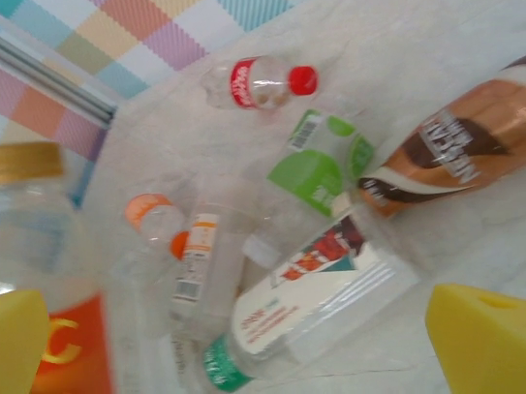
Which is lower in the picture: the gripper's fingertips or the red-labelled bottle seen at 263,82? the gripper's fingertips
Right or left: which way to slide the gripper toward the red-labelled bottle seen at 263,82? right
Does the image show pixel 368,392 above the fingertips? no
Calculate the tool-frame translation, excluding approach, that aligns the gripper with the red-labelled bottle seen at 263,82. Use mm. right: 34, down: 32
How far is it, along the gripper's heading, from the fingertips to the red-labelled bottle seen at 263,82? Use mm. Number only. 343
